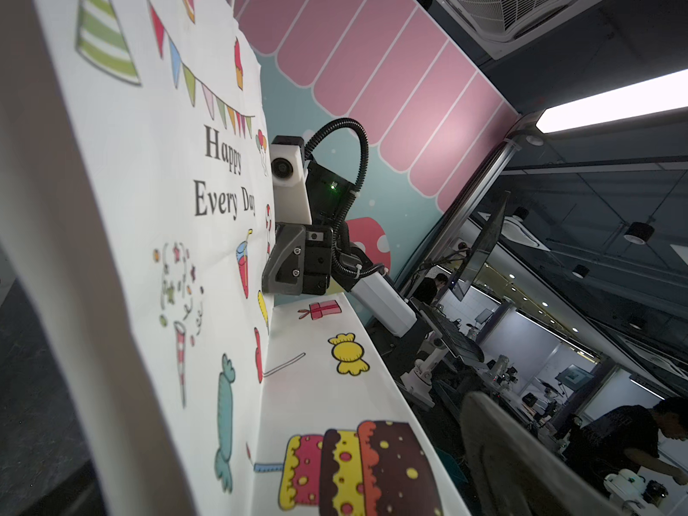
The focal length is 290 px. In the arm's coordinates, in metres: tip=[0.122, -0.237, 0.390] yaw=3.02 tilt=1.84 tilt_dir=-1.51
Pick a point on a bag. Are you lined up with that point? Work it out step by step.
Bag: at (191, 268)
Where the gripper would land, going straight down: (272, 483)
Error right in the image ≈ -0.057 m
Error up in the image ≈ -0.003 m
Image right, in the arm's axes = (cos(yaw), sin(yaw)) = (cos(3.02), sin(3.02)) = (-0.993, 0.121)
Image up, in the arm's axes = (-sin(yaw), cos(yaw)) = (-0.121, -0.993)
Move = error right * image right + error up * image up = -0.057 * (-0.993, 0.121) + (-0.003) * (-0.121, -0.993) = (0.057, -0.004) m
Target = tip + move = (0.122, -0.237) + (0.057, -0.004) = (0.179, -0.241) m
Distance to move = sqrt(0.057^2 + (-0.004)^2) = 0.057 m
Lined up (within 0.02 m)? 0.057 >= 0.02, so no
